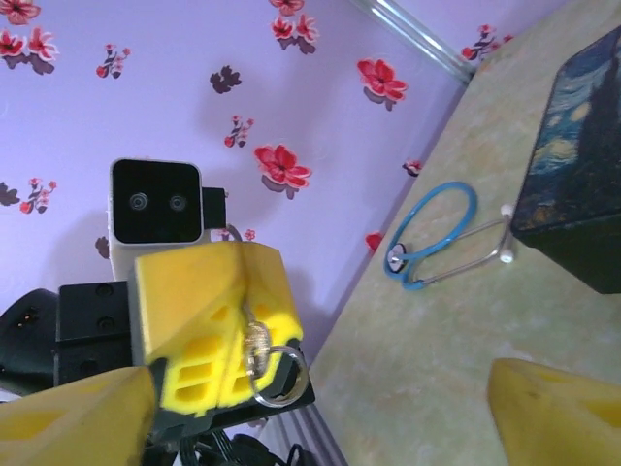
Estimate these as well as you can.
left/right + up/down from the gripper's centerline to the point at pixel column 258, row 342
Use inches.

0.6 to the left and 0.2 up

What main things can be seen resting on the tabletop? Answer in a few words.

A stethoscope and a dark box

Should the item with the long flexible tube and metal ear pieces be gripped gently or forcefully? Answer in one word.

Gently

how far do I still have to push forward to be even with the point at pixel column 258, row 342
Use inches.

0.4

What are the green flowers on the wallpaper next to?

The large flowers on the wallpaper are red or pink, not green, and they have dark leaf shapes beside them.

